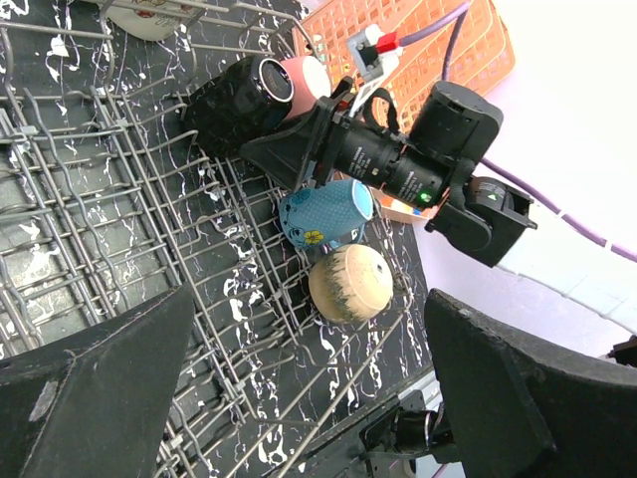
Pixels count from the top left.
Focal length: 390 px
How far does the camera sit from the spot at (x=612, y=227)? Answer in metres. ~0.681 m.
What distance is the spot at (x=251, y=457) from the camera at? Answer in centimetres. ~41.0 cm.
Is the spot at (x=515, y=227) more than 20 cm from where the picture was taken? Yep.
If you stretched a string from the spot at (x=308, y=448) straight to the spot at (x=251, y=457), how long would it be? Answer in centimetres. ~9.3 cm.
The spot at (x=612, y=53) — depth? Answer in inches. ~26.7 in.
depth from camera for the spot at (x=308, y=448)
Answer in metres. ~0.477 m.
